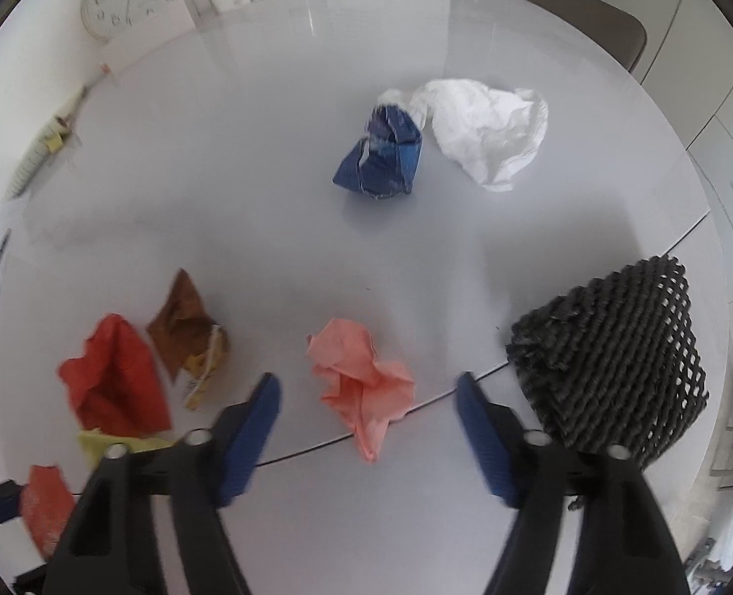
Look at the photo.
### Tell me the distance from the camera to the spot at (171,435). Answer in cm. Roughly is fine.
13cm.

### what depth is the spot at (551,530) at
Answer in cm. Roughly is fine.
4cm.

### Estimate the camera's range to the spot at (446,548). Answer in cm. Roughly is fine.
11cm.

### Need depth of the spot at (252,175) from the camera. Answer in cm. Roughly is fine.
18cm.

